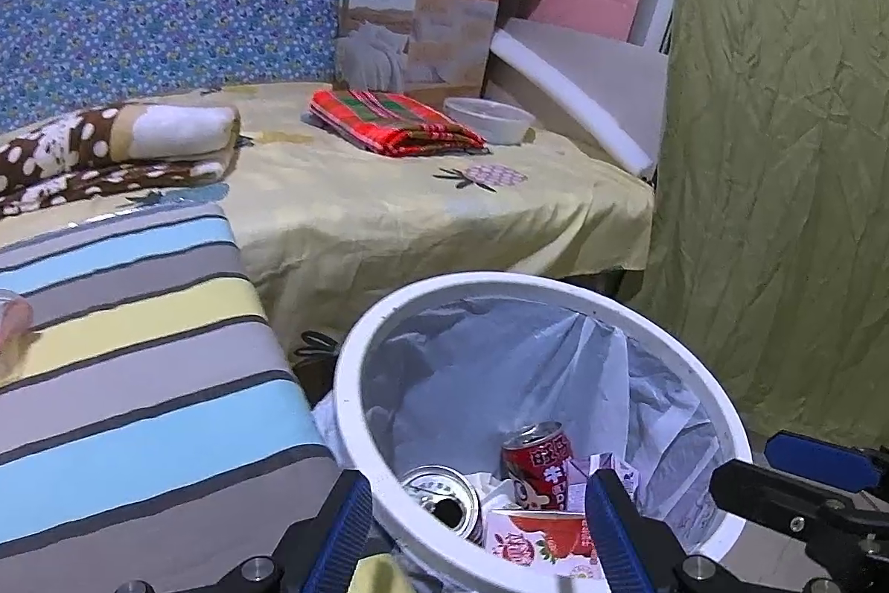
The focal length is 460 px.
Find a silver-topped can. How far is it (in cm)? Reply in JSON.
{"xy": [438, 497], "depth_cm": 23.1}
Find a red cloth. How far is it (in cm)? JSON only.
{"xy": [392, 124], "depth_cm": 77.2}
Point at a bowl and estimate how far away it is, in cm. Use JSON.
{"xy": [491, 121], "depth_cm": 99.0}
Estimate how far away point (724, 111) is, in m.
0.776
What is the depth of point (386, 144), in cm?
72.5
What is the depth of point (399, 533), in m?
0.166
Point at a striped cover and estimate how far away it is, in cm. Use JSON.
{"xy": [100, 404], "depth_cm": 16.6}
